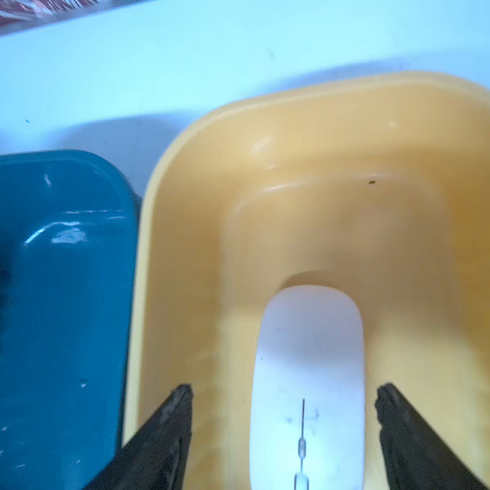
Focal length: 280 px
### Compute the x-y correction (tool frame, no approach) needed to point the gripper at the yellow bin located at [362, 106].
[a] left: 3.4 centimeters, down: 8.3 centimeters
[b] right: 3.4 centimeters, down: 8.3 centimeters
[c] right: 3.4 centimeters, up: 8.3 centimeters
[d] left: 3.4 centimeters, up: 8.3 centimeters
[c] right: 3.4 centimeters, up: 8.3 centimeters

### How far does the arm still need to advance before the fingertips are even with the yellow bin located at [362, 106]?
[a] 4.7 centimeters
[b] 20.3 centimeters
[c] 12.5 centimeters
[d] 7.6 centimeters
[d] 7.6 centimeters

### How far from the tips of my gripper is the pale oval mouse located at [309, 360]?
[a] 4.1 centimeters
[b] 2.2 centimeters
[a] 4.1 centimeters

